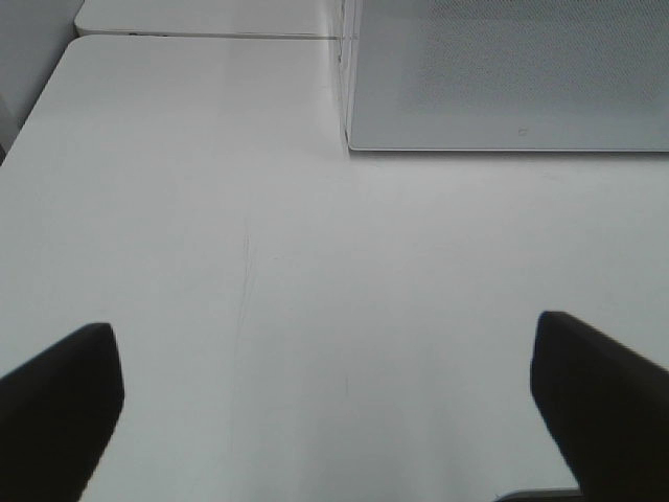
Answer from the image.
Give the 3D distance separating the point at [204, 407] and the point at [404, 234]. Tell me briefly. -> 9 inches or so.
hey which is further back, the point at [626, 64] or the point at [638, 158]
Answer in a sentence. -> The farther one is the point at [638, 158].
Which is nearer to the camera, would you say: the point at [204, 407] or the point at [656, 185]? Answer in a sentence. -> It looks like the point at [204, 407] is nearer.
